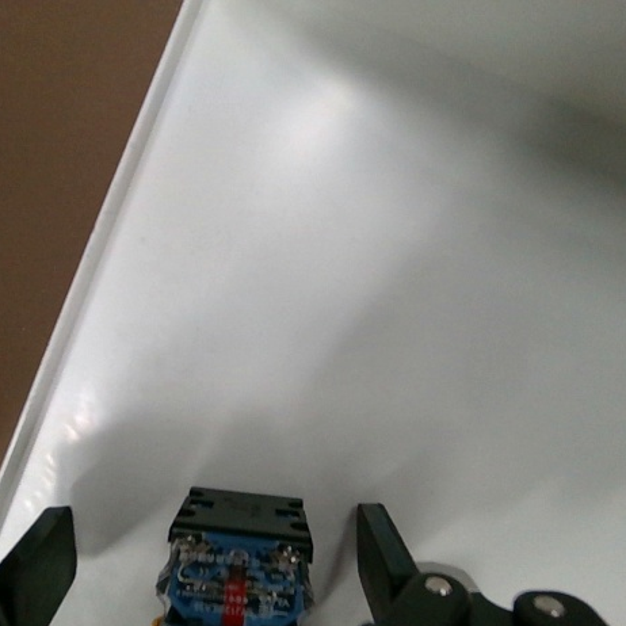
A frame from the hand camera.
### Is the fingertip distance to the button at column 235, row 561 shorter than 88 mm? Answer in JSON.
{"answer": true}

